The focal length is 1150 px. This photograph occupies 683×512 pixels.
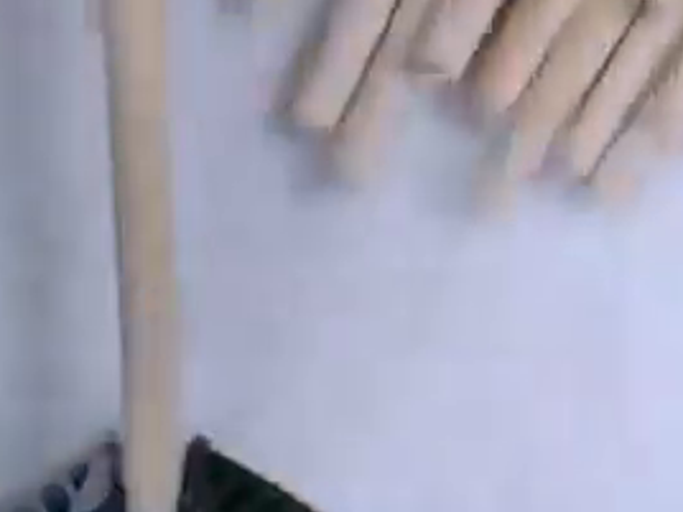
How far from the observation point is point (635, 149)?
0.135 m

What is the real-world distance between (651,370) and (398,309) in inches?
1.21

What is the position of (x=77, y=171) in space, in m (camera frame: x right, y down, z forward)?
(-0.032, -0.010, 0.137)

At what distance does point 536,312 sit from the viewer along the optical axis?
14.1 centimetres

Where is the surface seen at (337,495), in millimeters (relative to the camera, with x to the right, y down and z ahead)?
(-1, 31, 150)

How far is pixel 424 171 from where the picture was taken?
0.445ft

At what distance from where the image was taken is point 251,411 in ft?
0.482

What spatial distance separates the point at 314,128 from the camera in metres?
0.134

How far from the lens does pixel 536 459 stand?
147mm

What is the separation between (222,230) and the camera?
5.48 inches

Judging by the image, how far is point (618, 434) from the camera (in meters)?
0.146

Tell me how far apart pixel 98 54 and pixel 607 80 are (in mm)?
57

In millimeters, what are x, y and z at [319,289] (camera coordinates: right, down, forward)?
(-3, 4, 141)

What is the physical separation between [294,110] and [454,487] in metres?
0.053

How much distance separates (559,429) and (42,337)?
6.6 centimetres

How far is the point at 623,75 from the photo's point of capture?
0.413 feet
